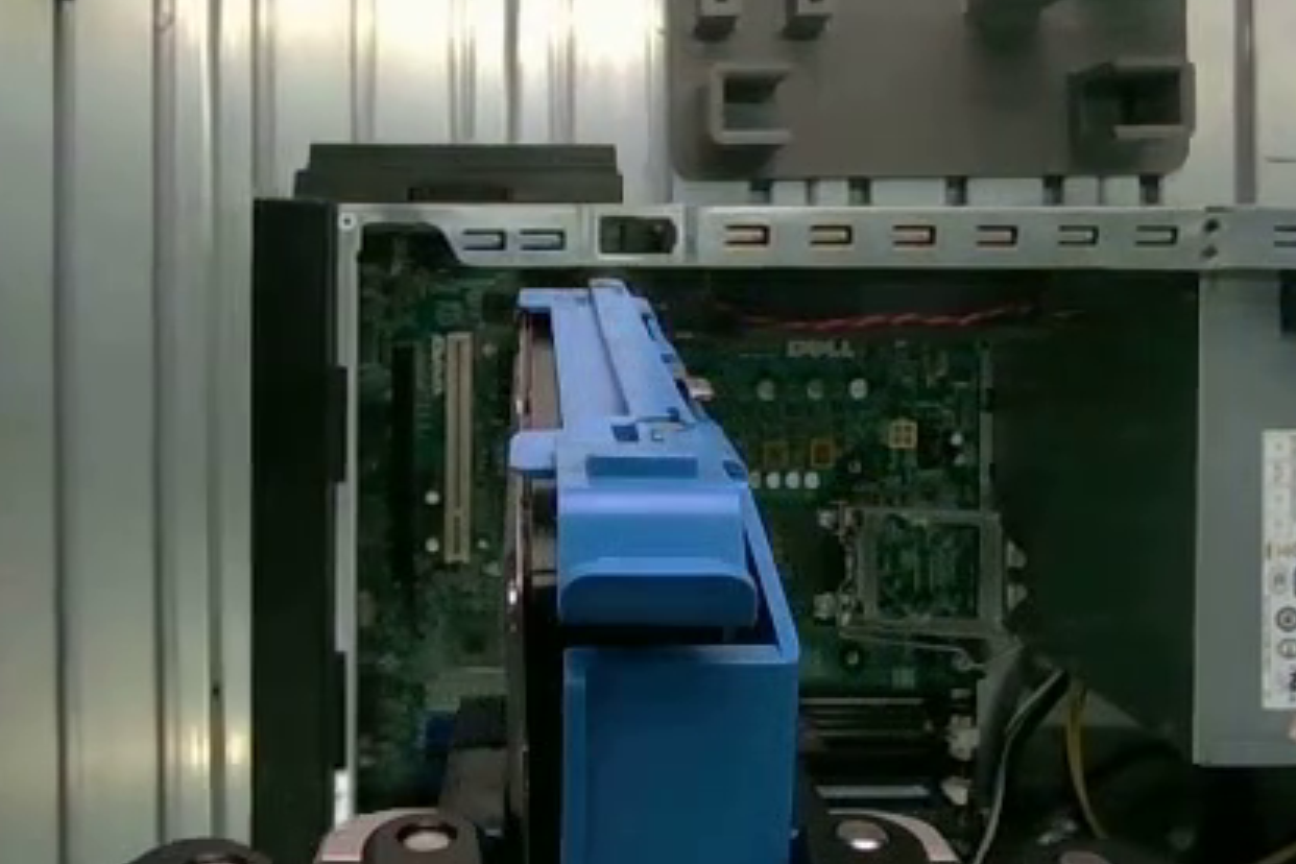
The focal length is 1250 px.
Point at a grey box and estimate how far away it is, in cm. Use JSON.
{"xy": [1134, 417], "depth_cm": 37.8}
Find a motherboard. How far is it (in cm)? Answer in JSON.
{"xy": [849, 417], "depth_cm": 48.1}
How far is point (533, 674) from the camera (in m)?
0.116
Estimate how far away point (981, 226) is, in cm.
32.7
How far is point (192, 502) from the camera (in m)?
0.497
